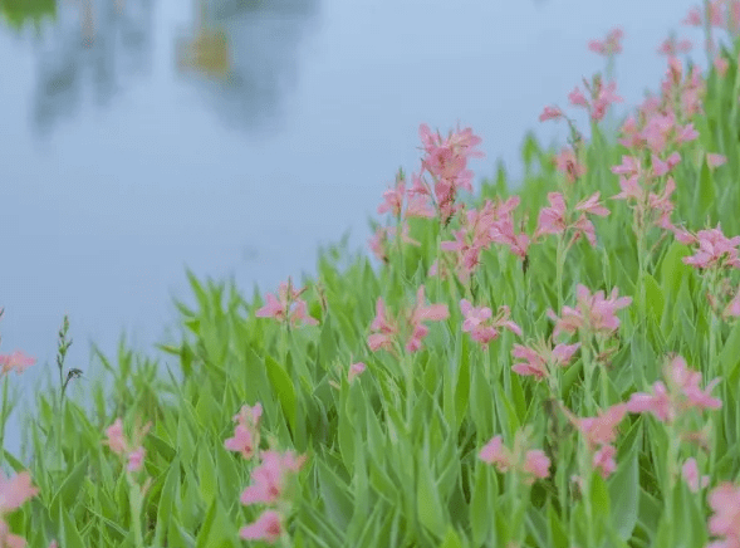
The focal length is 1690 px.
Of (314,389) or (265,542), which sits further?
(314,389)

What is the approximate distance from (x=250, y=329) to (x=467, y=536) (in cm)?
123

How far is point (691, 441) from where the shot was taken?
2.48 m

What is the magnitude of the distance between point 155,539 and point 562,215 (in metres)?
0.96

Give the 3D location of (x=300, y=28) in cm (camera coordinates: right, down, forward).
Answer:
(-38, -136, 942)

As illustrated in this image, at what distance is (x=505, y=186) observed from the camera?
198 inches

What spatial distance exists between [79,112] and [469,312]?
495 centimetres

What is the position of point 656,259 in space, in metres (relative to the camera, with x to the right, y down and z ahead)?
(0.68, -0.03, 3.97)

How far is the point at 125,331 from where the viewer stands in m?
4.42

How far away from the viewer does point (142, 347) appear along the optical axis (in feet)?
14.6

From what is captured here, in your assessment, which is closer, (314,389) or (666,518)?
(666,518)

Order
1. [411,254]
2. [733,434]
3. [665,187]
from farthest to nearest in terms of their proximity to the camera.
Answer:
[411,254]
[665,187]
[733,434]

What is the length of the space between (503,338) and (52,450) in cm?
103

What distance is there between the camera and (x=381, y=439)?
114 inches

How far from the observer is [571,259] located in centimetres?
390

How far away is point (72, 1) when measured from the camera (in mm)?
10088

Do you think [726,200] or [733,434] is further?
[726,200]

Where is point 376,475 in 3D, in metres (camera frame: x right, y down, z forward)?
(0.01, 0.33, 2.82)

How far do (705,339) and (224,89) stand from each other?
5.01 m

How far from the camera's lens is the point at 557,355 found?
2713mm

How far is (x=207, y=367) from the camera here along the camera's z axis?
3754mm

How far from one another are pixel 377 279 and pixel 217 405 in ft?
2.71

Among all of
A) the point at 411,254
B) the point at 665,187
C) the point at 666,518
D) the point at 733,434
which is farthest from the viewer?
the point at 411,254
